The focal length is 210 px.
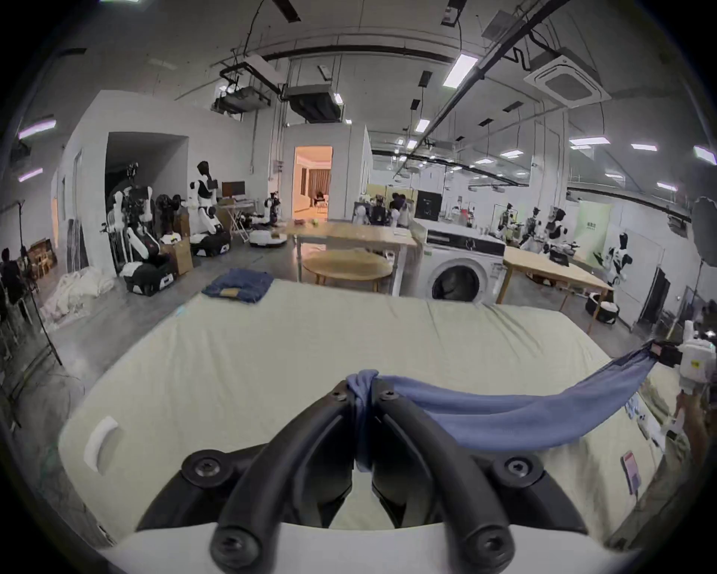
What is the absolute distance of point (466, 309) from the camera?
880 millimetres

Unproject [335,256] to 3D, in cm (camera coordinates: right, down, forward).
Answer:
(-20.7, -27.5, 187.1)

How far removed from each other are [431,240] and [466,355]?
80.2cm

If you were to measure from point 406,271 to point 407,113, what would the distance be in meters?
8.487

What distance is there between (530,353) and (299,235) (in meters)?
1.384

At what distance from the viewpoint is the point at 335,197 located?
5707 mm

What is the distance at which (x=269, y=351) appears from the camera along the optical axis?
53.3 cm

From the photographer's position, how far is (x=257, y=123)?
4170 mm

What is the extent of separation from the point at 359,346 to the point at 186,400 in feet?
1.573

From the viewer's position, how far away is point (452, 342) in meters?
0.655

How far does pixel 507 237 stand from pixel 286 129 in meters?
7.246

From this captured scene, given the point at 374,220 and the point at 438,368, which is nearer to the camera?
the point at 438,368

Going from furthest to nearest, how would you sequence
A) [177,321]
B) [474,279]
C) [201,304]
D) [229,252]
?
1. [229,252]
2. [474,279]
3. [201,304]
4. [177,321]

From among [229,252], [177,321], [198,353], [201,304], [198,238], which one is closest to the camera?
[198,353]

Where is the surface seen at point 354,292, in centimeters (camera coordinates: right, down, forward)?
(-1.7, 2.1, 94.0)

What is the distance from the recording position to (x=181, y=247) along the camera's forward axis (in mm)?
2071

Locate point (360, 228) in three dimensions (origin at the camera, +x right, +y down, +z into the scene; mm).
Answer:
(16, -463, 1610)

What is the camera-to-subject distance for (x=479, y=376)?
50.7 cm

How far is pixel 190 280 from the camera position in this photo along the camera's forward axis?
6.925ft

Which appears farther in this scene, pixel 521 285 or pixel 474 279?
pixel 521 285

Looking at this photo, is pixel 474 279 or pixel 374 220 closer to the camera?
pixel 474 279

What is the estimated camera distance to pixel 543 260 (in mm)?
1503

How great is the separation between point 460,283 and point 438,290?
165mm
